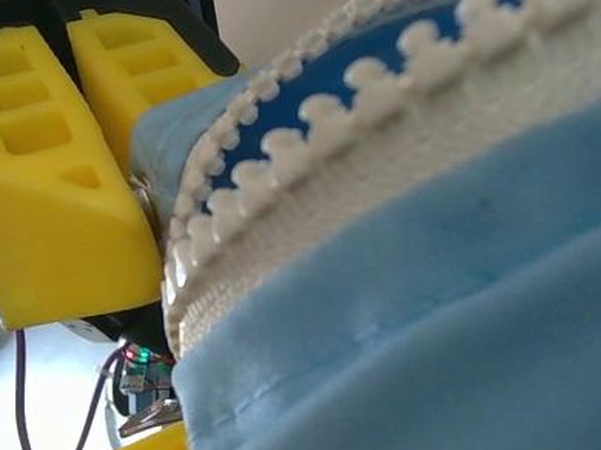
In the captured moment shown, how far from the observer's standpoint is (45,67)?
0.338 feet

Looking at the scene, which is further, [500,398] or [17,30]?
[17,30]

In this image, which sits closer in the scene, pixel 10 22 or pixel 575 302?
pixel 575 302

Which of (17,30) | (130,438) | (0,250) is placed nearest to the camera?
(0,250)

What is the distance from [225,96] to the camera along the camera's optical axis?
93 millimetres

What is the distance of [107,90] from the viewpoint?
10.2 cm

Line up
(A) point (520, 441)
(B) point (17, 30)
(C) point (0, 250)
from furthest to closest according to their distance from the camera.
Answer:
(B) point (17, 30), (C) point (0, 250), (A) point (520, 441)

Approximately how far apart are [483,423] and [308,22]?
0.665m

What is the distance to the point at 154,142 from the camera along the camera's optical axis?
8.7 cm

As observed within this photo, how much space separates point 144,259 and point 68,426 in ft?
1.710

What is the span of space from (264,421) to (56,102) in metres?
0.067

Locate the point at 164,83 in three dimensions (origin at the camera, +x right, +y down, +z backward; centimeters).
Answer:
(-2.4, -2.5, -10.4)

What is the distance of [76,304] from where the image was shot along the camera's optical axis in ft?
0.298

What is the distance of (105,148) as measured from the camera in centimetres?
8.9

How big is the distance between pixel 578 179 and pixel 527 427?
1.9cm

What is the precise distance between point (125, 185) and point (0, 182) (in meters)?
0.018

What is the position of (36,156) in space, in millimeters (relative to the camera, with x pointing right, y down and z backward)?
(-39, -10, -86)

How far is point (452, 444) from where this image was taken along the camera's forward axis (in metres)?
0.046

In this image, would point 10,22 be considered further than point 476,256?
Yes

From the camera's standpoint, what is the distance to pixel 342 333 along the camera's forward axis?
5.3 cm

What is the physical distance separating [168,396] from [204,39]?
38.9cm

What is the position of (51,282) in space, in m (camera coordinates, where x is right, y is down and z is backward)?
(-0.038, 0.009, -0.090)

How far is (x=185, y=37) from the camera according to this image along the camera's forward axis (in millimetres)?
116
